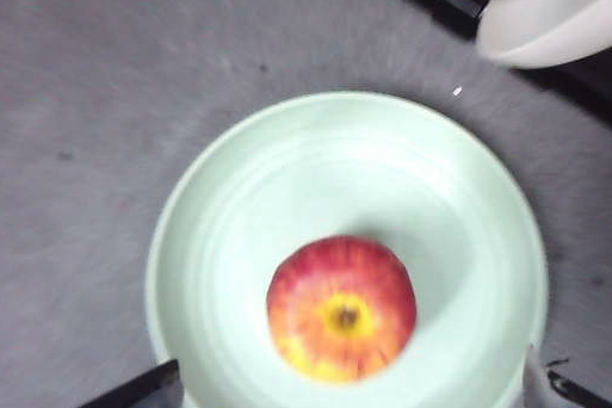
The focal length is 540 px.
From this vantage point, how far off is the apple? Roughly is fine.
around 23 cm
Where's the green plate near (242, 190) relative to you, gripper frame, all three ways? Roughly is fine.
6 cm left / 1 cm up / 17 cm forward
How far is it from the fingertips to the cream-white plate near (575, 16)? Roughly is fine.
around 13 cm
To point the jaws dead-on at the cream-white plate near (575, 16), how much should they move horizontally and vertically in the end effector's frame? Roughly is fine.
7 cm right / 9 cm up
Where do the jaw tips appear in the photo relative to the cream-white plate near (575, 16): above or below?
below
